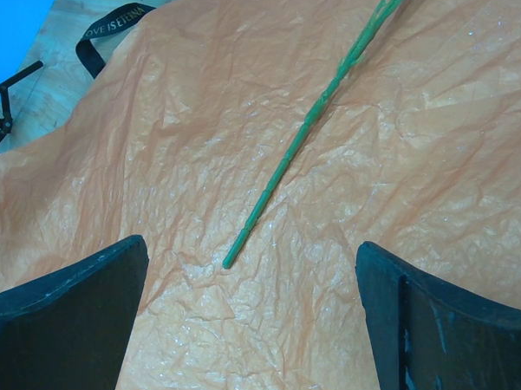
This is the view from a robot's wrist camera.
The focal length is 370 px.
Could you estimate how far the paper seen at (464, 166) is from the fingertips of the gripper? roughly 13.4 centimeters
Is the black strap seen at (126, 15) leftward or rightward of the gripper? left
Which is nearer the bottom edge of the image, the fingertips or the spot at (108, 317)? the spot at (108, 317)
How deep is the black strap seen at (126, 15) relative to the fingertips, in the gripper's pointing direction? roughly 37.7 centimeters
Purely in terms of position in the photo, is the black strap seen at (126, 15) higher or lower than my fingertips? higher
